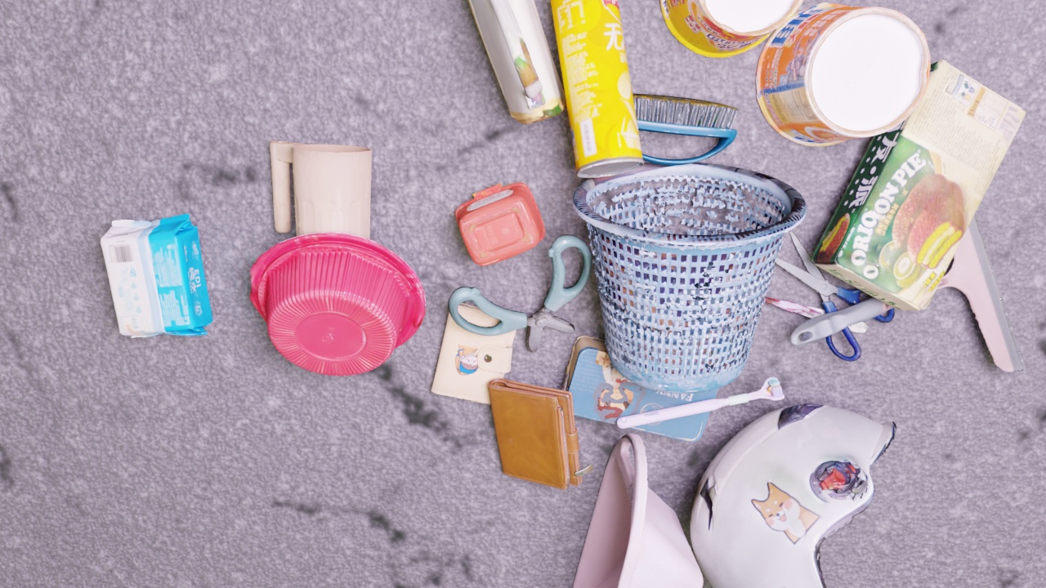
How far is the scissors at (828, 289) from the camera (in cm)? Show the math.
Edges: (790, 236), (894, 315)
Physical span across the view ≈ 15.2 cm
Span in pixels = √((894 - 790)² + (315 - 236)²) = 131 px
Focal length ≈ 750 px
Depth = focal length · physical span / span in pixels = 750 · 15.2 / 131 = 87.0 cm
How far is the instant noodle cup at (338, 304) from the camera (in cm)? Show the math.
Edges: (250, 298), (424, 298)
Physical span across the view ≈ 19.0 cm
Span in pixels = 424 - 250 = 174 px
Depth = focal length · physical span / span in pixels = 750 · 19.0 / 174 = 81.9 cm
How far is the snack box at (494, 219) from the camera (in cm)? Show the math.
Edges: (461, 236), (538, 208)
Physical span across the view ≈ 9.0 cm
Span in pixels = √((538 - 461)² + (236 - 208)²) = 82 px
Depth = focal length · physical span / span in pixels = 750 · 9.0 / 82 = 82.3 cm
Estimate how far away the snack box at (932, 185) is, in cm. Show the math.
Edges: (976, 81), (864, 292)
Physical span across the view ≈ 25.5 cm
Span in pixels = √((976 - 864)² + (292 - 81)²) = 239 px
Depth = focal length · physical span / span in pixels = 750 · 25.5 / 239 = 80.0 cm
